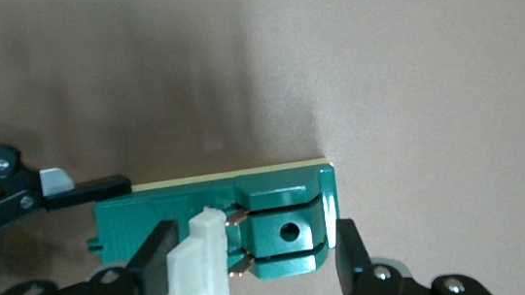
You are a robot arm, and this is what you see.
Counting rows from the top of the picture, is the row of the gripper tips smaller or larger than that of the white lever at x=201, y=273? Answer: smaller
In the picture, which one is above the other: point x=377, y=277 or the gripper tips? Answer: the gripper tips
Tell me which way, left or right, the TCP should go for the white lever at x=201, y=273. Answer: left
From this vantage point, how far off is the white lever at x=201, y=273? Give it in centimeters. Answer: about 13.7 centimeters
